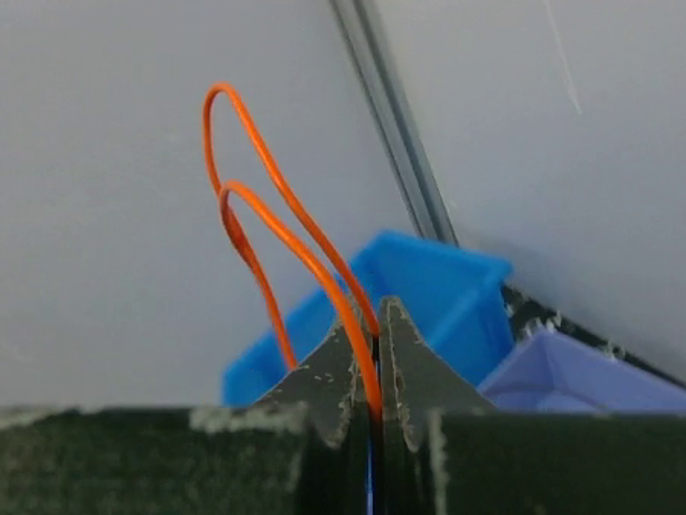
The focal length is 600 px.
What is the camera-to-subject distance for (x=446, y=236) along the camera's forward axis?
0.654 meters

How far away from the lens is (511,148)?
47.1 cm

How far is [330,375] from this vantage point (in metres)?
0.095

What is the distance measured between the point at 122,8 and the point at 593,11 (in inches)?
13.48

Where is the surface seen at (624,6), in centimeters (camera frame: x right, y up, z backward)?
(15.1, 13.5, -30.5)

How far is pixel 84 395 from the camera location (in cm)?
55.5

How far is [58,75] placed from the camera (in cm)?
45.7

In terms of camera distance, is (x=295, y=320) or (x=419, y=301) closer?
(x=295, y=320)

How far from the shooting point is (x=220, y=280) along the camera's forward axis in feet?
1.894

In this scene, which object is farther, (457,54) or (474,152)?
(474,152)

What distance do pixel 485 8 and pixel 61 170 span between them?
0.345m

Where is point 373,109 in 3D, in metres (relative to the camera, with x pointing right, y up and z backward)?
(0.030, 0.145, -0.579)

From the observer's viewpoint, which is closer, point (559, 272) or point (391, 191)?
point (559, 272)

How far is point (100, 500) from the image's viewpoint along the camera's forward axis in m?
0.033

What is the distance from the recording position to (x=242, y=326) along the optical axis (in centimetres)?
60.5

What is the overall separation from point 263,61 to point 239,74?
0.025 metres

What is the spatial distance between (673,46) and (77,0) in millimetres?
405
